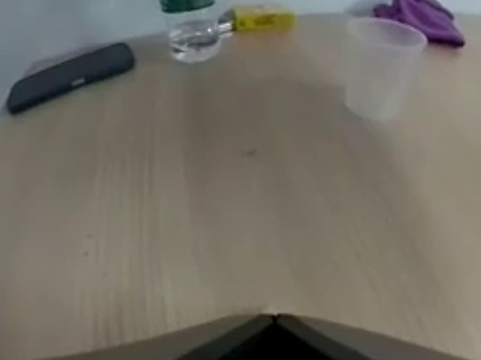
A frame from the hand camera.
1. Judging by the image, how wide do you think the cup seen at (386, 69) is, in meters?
0.056 meters
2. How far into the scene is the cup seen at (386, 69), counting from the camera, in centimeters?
23.1 centimeters
